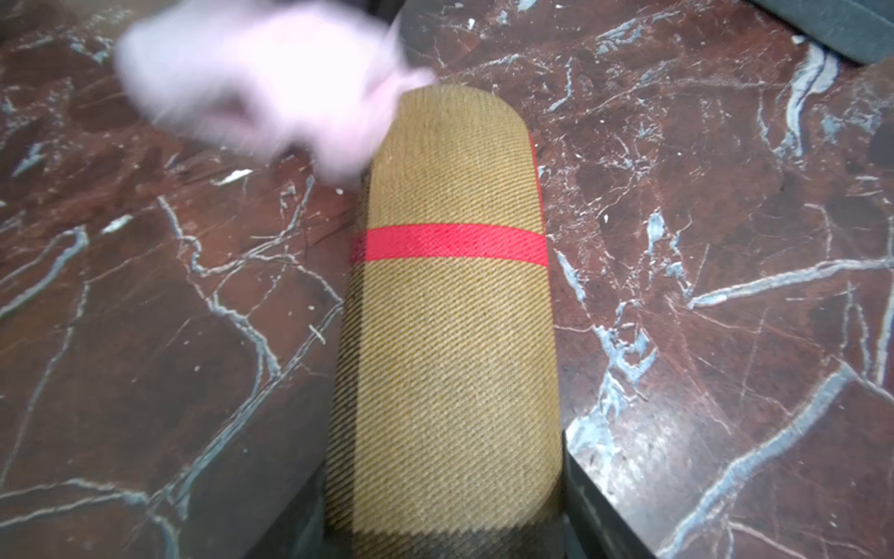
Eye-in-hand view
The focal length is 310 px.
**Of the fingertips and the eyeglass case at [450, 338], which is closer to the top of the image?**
The eyeglass case at [450, 338].

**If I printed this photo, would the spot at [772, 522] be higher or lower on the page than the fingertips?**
Lower.

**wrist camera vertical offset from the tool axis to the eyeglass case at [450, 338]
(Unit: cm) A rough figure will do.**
Up 4 centimetres.

